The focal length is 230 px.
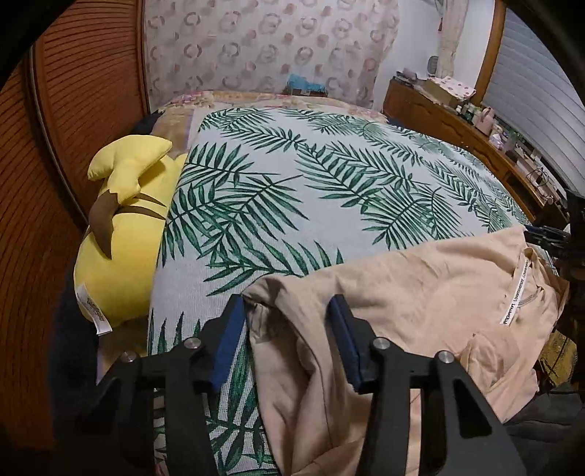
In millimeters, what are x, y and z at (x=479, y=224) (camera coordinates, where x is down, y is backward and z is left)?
(-30, -213, -250)

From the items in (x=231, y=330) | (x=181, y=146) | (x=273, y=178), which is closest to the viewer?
(x=231, y=330)

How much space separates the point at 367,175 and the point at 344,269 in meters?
0.132

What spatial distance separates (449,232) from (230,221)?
0.689ft

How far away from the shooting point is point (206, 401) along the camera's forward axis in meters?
0.088

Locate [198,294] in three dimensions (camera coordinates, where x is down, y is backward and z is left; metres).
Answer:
(0.027, -0.121, 0.050)

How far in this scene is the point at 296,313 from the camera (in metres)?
0.105

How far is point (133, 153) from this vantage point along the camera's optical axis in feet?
0.955

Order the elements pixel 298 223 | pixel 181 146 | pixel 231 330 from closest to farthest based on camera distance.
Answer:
pixel 231 330, pixel 298 223, pixel 181 146

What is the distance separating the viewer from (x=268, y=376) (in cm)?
9.7

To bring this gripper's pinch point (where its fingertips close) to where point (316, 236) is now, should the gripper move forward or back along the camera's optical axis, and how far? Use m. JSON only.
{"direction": "forward", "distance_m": 0.028}

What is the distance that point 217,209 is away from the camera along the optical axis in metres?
0.164

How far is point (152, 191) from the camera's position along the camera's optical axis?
331 mm

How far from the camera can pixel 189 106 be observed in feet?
2.910

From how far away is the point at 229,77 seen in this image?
147.2cm

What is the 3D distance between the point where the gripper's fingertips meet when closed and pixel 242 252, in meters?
0.044

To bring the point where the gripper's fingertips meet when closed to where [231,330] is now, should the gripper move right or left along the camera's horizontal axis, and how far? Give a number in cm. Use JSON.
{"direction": "left", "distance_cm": 2.4}

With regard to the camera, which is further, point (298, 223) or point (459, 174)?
point (459, 174)

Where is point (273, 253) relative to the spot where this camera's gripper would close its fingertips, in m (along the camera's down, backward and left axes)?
(-0.031, -0.015, 0.008)

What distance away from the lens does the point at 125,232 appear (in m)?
0.227

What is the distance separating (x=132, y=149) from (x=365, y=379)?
1.404 feet

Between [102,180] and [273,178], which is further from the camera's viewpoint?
[102,180]

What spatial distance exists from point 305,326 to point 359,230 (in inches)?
3.77

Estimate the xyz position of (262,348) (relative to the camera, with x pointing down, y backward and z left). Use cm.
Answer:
(5.0, -10.5, 1.2)

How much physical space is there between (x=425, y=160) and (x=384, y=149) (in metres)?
0.078

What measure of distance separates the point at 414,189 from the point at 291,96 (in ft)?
4.195

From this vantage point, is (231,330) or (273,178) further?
(273,178)
